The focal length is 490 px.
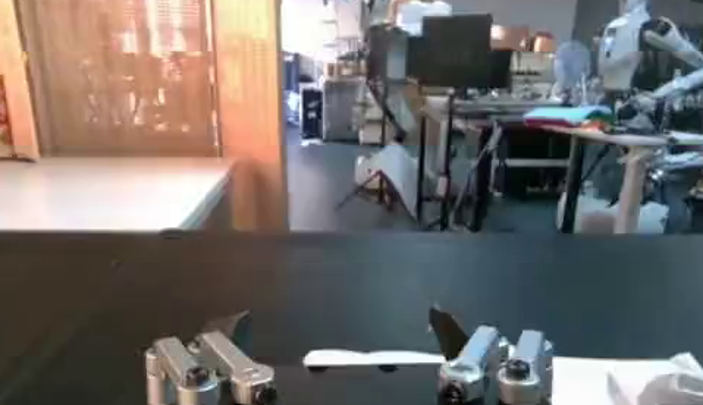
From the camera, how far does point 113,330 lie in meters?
0.417

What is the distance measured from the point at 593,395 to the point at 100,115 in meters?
1.369

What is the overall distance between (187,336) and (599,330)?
14.46 inches

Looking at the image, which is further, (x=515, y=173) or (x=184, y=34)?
(x=515, y=173)

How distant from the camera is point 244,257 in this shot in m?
0.585

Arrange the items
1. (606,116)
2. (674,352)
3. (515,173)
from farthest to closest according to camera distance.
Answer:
(515,173) > (606,116) > (674,352)

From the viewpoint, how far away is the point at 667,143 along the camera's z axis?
5.483ft

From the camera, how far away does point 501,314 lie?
471mm

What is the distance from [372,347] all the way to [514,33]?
24.573 ft

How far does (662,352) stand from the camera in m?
0.418

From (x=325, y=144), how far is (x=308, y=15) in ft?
6.434

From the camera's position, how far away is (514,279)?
0.547 m

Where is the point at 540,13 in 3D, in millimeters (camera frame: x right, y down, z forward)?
(2684, -2686, 7077)

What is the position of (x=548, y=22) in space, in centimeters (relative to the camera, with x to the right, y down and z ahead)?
(280.1, -257.1, 711.4)

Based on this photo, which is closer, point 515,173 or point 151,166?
point 151,166

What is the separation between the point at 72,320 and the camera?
43.1 centimetres

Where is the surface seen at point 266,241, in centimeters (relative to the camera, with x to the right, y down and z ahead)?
(-11.4, 5.2, 64.0)

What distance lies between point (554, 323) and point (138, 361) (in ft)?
1.205

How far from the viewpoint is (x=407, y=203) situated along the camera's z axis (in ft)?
11.472

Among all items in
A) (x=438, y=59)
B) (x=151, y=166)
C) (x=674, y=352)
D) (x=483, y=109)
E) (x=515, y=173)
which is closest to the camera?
(x=674, y=352)

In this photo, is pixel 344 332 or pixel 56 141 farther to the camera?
pixel 56 141

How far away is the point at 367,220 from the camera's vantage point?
134.98 inches

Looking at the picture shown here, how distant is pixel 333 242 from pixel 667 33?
2949 millimetres
